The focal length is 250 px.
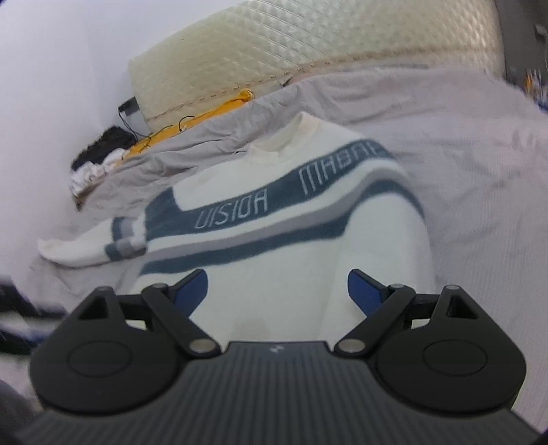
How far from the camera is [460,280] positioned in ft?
0.701

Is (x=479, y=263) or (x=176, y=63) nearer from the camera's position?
(x=479, y=263)

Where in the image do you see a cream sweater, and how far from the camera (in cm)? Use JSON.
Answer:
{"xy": [274, 246], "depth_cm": 31.0}

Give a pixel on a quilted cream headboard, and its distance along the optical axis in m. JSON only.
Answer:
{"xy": [308, 44], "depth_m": 0.829}

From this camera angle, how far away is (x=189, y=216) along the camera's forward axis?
0.456 meters

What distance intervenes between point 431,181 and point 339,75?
18.17 inches

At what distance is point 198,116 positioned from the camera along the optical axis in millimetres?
1017

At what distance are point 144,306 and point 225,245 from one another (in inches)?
10.70

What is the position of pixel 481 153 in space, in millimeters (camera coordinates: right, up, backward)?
(384, 112, -357)

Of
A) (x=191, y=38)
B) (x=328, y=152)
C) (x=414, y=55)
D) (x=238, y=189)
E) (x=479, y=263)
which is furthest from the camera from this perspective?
(x=191, y=38)

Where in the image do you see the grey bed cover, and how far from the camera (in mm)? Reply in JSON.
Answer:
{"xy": [479, 171], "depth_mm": 325}

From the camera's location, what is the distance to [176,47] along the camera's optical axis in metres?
0.898

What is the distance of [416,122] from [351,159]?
13.19 inches

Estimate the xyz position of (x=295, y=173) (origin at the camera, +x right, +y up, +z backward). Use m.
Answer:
(0.026, 0.064, -0.406)

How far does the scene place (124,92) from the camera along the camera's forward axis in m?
1.138

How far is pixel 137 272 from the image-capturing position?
385 mm

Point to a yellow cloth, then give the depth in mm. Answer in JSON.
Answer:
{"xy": [222, 105], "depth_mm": 943}

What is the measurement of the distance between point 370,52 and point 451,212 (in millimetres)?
809

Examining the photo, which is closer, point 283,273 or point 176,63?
point 283,273

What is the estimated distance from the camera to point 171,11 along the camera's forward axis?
33.39 inches

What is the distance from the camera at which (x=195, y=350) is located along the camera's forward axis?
5.4cm
